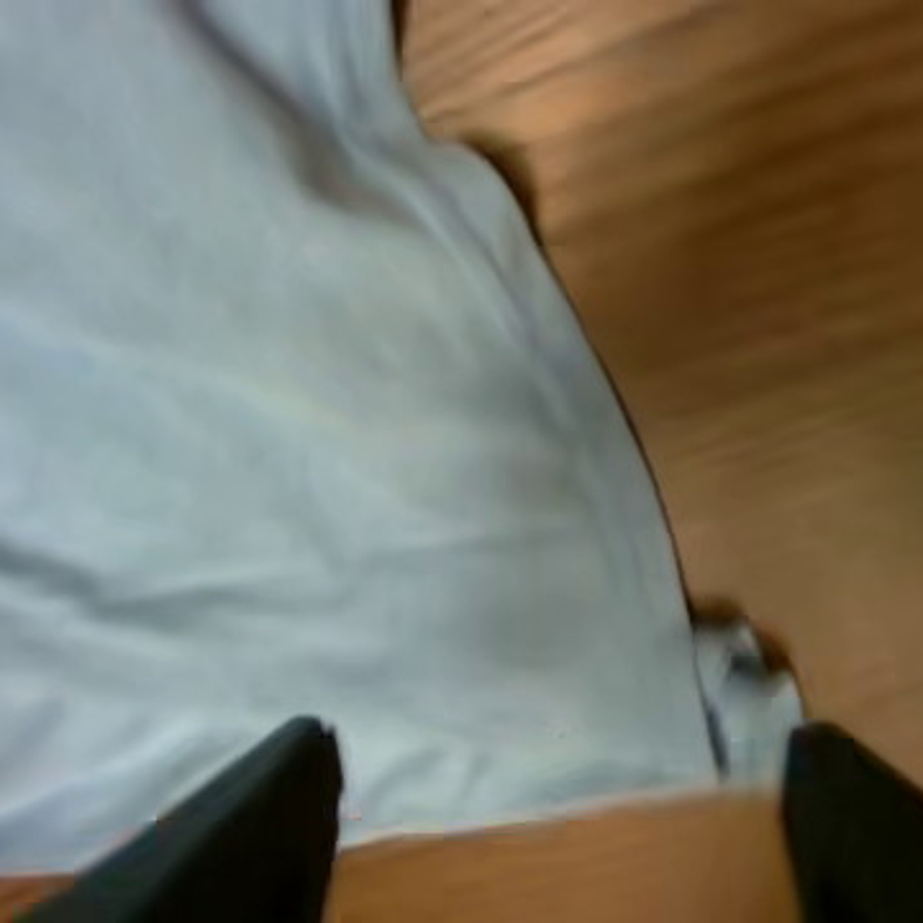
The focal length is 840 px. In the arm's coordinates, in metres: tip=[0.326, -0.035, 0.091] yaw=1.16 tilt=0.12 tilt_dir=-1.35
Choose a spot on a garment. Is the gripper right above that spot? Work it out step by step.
Garment: at (198, 483)
Going straight down, the gripper lands at: (606, 399)
Error right in the image ≈ -0.100 m
Error up in the image ≈ -0.028 m
Image right, in the arm's axes = (cos(yaw), sin(yaw)) = (cos(1.16), sin(1.16)) = (0.399, 0.917)
Image up, in the arm's axes = (-sin(yaw), cos(yaw)) = (-0.917, 0.399)
Move = error right * image right + error up * image up = -0.100 * (0.399, 0.917) + (-0.028) * (-0.917, 0.399) = (-0.014, -0.103) m
New position = tip + move = (0.326, -0.035) + (-0.014, -0.103) = (0.312, -0.138) m
Length of the move = sqrt((-0.014)^2 + (-0.103)^2) = 0.104 m
Lined up (within 0.02 m)? 0.104 >= 0.02, so no
